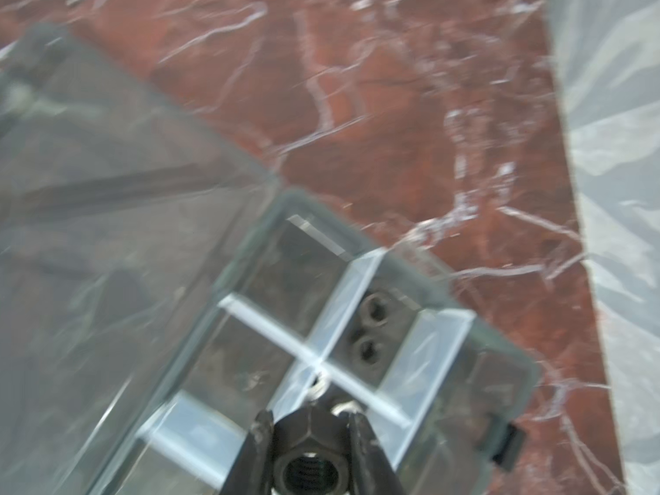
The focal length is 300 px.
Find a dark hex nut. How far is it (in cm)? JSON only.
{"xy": [311, 454], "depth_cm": 7.5}
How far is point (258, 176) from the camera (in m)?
0.225
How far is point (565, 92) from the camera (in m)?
0.319
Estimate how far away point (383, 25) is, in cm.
25.0
